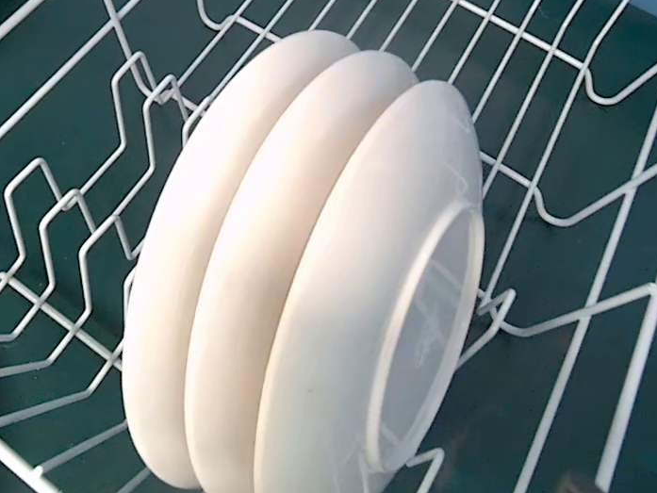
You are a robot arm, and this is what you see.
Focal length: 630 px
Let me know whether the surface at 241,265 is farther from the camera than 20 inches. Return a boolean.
False
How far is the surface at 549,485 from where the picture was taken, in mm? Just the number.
382
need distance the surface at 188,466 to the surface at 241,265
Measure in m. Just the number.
0.083
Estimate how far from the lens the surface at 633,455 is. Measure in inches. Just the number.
15.6
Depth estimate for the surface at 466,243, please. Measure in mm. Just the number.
293
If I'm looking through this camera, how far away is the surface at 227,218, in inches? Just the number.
8.4
